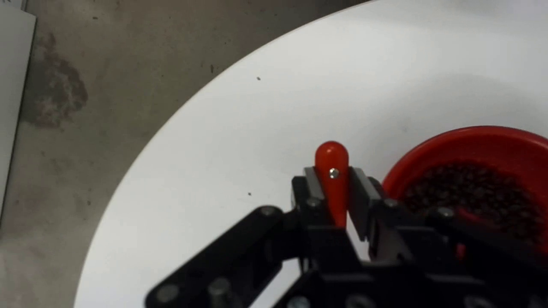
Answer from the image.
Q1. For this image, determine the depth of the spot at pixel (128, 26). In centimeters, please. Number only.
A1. 118.4

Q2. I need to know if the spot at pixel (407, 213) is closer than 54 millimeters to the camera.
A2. No

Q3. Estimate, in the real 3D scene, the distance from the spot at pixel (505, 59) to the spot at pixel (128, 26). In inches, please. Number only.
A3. 48.9

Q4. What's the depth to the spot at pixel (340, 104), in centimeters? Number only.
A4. 30.9

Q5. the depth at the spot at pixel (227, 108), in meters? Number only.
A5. 0.333

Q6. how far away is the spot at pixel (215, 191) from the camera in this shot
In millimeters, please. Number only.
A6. 341

